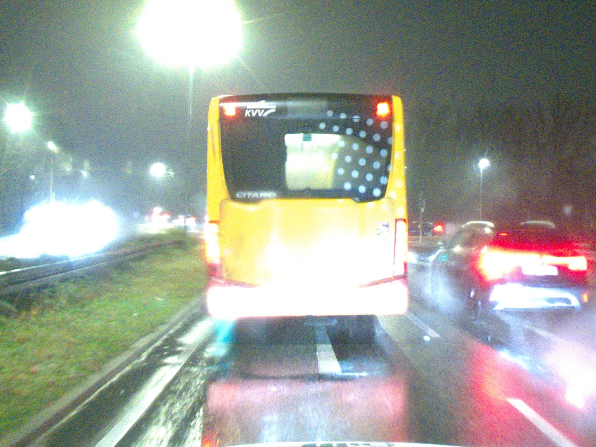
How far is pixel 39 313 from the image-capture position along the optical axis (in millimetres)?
8349

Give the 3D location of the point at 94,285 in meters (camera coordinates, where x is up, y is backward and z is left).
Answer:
(-1.09, -11.28, 3.77)

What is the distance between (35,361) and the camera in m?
6.04

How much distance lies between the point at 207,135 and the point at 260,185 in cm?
84

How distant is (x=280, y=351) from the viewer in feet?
23.1

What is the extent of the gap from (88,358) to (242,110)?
3.13 m

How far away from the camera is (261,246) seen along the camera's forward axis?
7.10 meters

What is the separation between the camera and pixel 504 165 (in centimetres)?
1125

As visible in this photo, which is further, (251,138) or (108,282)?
(108,282)

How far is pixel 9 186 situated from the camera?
1980 inches

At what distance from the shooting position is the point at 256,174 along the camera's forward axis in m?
7.14

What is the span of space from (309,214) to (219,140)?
4.44 feet

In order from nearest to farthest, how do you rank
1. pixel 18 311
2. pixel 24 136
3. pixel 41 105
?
1. pixel 18 311
2. pixel 24 136
3. pixel 41 105

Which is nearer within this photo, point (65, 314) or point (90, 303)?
point (65, 314)

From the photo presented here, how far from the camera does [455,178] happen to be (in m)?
11.1

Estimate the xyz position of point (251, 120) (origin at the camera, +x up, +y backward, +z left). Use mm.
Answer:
(1162, -7109, 546)

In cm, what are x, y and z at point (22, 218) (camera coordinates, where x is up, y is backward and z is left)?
(50, -6085, 2739)

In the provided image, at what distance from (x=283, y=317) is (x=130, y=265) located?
8662mm

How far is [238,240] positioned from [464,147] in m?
5.38

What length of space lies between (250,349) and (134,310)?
3395 millimetres

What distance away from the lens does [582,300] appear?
8.66 meters

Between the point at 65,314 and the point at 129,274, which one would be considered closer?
the point at 65,314

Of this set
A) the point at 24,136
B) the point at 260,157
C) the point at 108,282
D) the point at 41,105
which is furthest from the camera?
the point at 41,105
